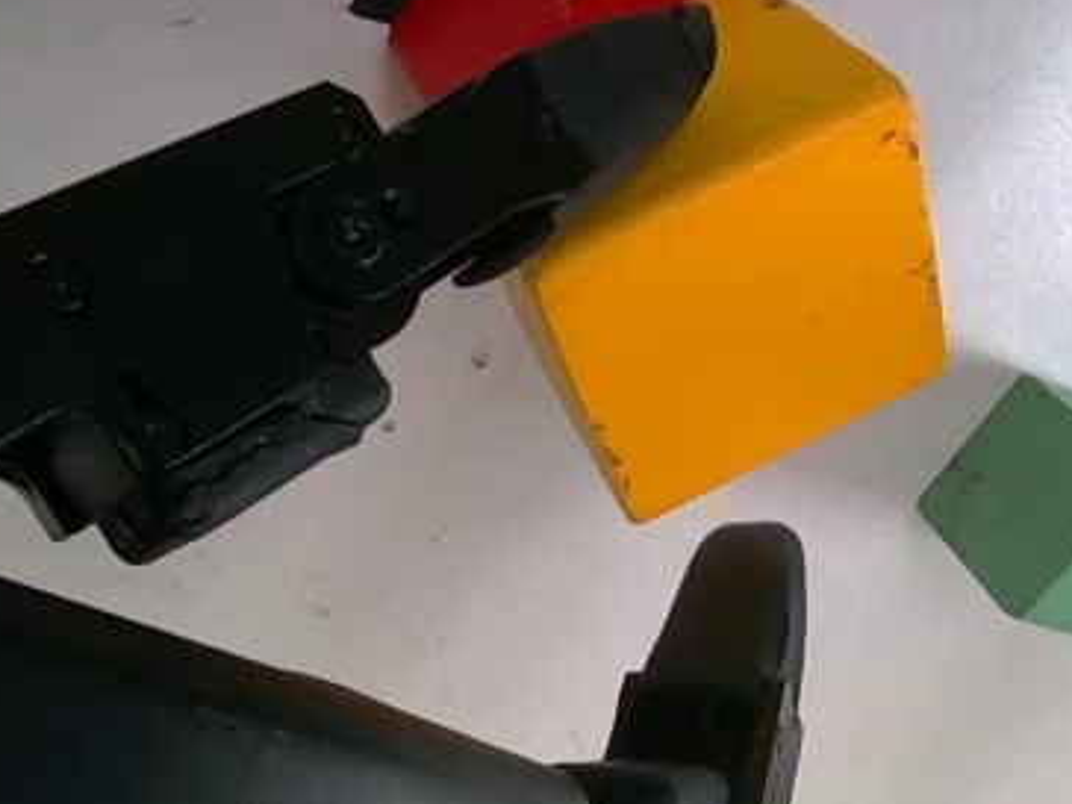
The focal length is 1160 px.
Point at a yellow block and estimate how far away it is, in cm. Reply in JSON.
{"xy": [743, 301], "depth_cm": 13.6}
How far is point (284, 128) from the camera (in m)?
0.090
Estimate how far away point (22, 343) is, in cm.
7.8
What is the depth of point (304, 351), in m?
0.089
